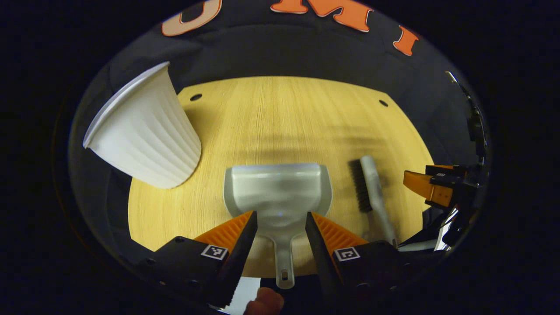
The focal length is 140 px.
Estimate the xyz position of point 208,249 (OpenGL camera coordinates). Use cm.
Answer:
(-4.8, -6.8, -6.7)

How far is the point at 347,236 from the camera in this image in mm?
93

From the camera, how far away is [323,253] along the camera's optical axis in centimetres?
7.4

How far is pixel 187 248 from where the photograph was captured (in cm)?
6.0

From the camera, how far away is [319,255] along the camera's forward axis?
78 millimetres

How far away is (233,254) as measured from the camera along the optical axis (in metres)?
0.071

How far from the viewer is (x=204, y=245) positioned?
69 millimetres

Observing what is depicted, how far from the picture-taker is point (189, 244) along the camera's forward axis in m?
0.065

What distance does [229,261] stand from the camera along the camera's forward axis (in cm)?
6.2

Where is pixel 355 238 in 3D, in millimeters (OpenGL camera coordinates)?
(64, -76, -87)

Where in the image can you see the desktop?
(271,118)
